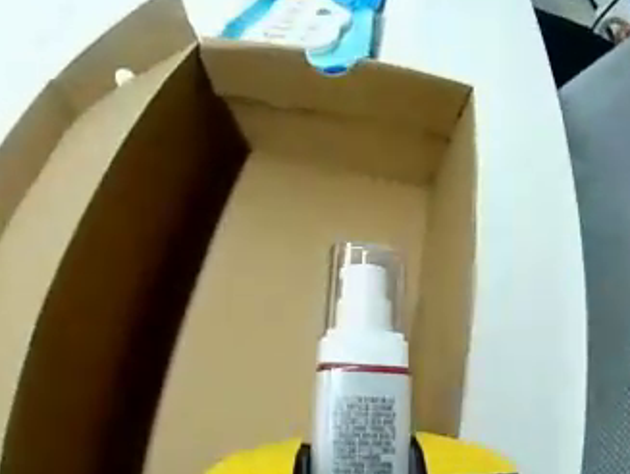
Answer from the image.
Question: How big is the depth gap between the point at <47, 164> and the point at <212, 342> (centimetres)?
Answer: 4.3 centimeters

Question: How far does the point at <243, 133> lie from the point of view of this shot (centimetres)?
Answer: 25.8 centimeters

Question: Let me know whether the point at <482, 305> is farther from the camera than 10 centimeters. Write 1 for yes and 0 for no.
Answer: 1

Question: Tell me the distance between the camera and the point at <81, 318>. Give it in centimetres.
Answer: 15.0 centimeters

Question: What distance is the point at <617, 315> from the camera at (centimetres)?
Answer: 22.1 centimeters

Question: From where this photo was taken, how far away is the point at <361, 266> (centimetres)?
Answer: 12.8 centimeters

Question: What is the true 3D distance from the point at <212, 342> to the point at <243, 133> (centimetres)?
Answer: 13.2 centimeters

